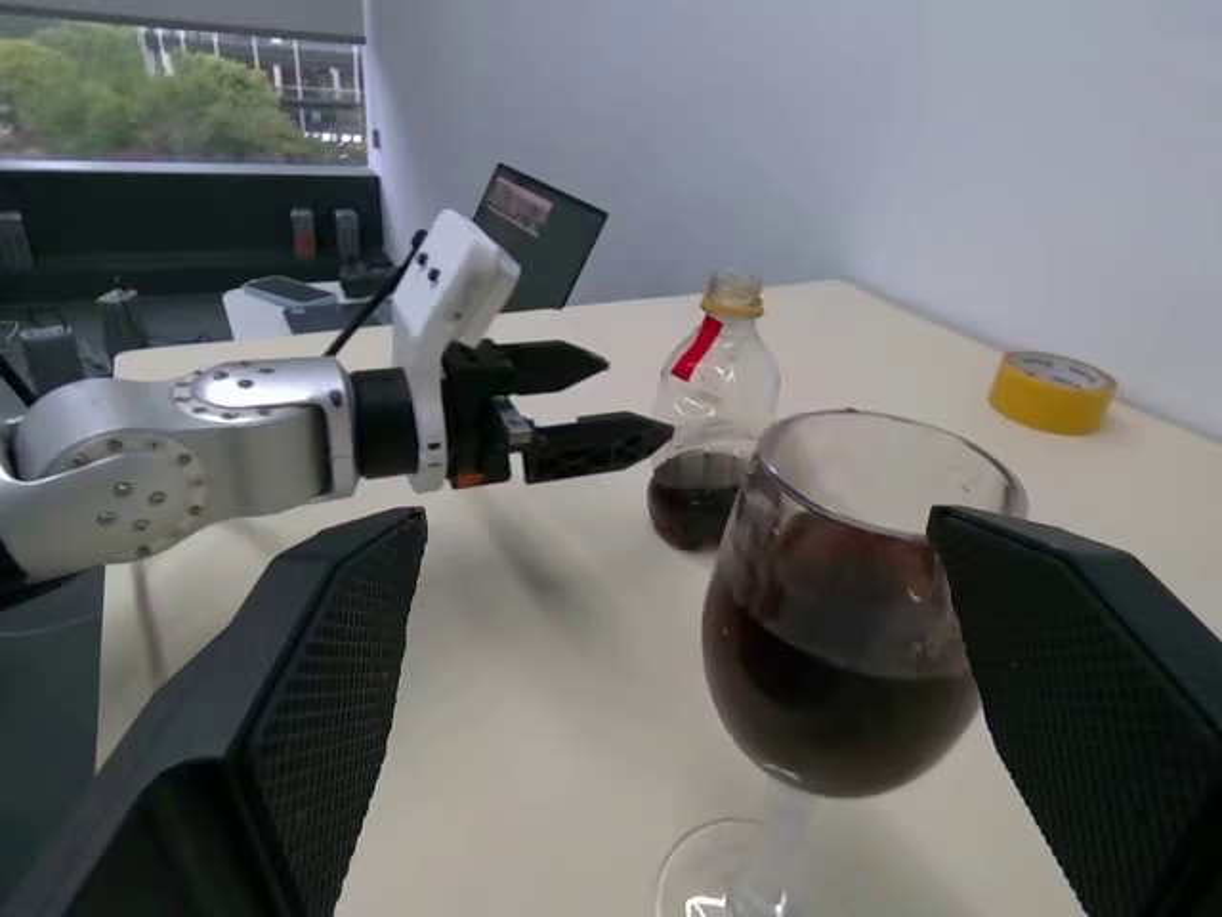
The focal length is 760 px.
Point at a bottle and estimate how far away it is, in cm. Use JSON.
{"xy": [718, 386], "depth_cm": 36.0}
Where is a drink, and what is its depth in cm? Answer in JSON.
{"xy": [837, 688], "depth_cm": 16.2}
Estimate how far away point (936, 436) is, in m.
0.19
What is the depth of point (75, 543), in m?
0.26
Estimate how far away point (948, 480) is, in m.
0.18
